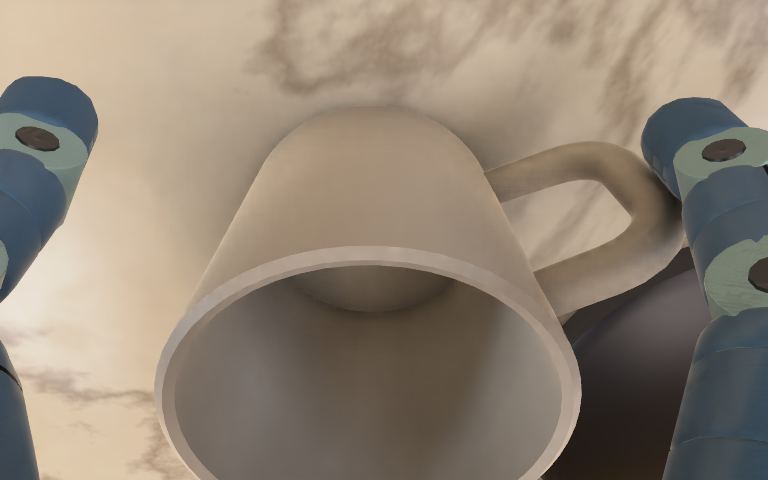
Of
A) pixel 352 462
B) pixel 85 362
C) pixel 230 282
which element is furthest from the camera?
pixel 85 362

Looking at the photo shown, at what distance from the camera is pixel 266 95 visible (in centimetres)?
16.3

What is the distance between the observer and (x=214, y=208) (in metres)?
0.18

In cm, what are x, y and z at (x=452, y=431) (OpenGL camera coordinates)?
(2.0, -5.5, -14.7)

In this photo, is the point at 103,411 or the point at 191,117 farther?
the point at 103,411

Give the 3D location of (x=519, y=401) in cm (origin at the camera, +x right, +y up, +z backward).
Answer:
(3.5, -4.2, -13.2)

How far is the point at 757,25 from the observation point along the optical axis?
154 mm

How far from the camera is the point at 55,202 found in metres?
0.09

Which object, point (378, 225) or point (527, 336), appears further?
point (527, 336)

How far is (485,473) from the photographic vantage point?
13.1 centimetres

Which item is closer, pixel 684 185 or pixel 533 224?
pixel 684 185

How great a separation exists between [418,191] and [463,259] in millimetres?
25

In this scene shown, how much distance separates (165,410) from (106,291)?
118mm

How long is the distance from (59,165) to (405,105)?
0.10m

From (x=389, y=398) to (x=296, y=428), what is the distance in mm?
32

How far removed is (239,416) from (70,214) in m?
0.10

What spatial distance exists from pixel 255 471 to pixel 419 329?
0.256 ft

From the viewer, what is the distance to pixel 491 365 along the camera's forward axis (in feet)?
0.49

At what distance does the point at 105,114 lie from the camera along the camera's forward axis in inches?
6.51

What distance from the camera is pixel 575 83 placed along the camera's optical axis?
162 mm

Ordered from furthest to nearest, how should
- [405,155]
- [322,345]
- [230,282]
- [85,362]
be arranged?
[85,362] → [322,345] → [405,155] → [230,282]

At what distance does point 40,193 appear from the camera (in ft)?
0.27

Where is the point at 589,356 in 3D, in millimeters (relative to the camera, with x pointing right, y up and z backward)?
(81, -46, -203)
